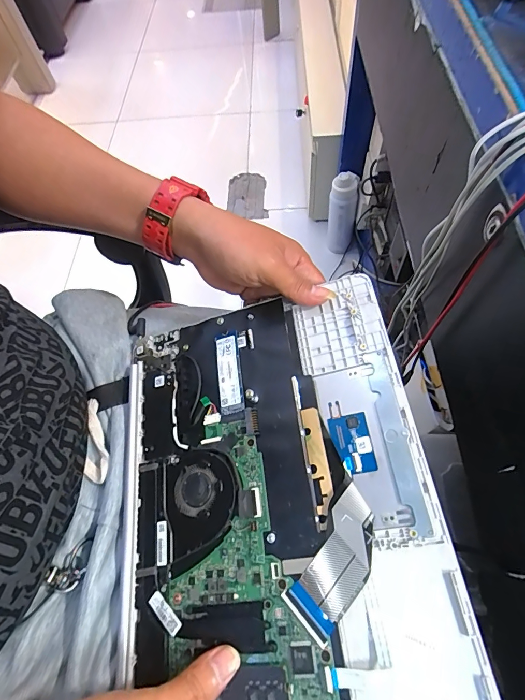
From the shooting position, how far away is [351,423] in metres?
0.275

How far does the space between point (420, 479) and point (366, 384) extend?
2.95 inches

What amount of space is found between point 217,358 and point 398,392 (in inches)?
6.08

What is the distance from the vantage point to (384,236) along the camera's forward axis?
1.014m

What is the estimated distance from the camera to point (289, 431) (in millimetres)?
286

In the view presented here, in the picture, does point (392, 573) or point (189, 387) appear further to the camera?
point (189, 387)

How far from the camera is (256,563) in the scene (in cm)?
25.6

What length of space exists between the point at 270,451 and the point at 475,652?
0.543ft

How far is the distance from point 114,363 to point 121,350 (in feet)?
0.051

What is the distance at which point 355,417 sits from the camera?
0.275 metres

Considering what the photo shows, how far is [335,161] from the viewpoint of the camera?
1091 mm

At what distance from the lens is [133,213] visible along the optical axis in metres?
0.320

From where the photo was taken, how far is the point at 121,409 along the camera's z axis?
1.149ft

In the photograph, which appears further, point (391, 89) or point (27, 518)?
point (391, 89)

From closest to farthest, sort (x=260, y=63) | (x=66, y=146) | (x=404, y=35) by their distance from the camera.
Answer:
(x=66, y=146), (x=404, y=35), (x=260, y=63)

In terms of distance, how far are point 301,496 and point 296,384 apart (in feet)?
0.279

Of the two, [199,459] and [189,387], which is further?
[189,387]

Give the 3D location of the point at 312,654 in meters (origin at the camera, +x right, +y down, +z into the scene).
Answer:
(0.031, 0.186, 0.224)

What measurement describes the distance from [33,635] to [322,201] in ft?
4.231

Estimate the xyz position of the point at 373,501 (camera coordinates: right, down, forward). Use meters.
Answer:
(0.076, 0.103, 0.249)

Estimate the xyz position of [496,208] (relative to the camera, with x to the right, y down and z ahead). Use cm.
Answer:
(18.3, -11.0, 28.6)

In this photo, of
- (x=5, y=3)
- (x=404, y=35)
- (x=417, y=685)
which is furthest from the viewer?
(x=5, y=3)

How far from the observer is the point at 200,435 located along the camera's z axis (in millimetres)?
308
